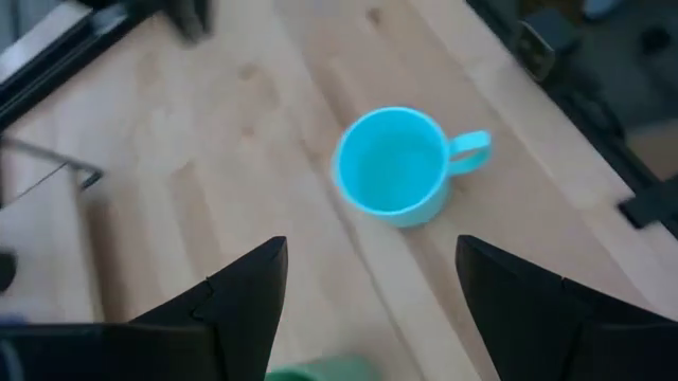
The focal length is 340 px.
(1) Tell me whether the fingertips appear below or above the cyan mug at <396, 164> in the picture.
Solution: Below.
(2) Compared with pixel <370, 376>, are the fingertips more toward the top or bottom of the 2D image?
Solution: Top.
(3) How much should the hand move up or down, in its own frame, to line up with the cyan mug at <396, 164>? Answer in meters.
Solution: Down 0.031 m.
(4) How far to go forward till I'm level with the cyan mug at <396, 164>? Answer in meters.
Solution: 0.224 m.
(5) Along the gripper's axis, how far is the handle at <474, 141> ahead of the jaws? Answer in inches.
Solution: 6.1 in.
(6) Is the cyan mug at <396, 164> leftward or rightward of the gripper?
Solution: Right.
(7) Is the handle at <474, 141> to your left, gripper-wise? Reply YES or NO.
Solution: NO.
